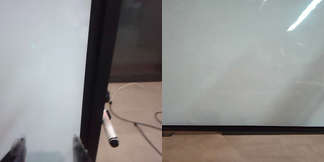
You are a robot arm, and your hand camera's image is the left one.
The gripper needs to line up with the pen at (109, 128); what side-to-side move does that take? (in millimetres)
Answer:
89 to the right
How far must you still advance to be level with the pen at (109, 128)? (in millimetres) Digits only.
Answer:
131
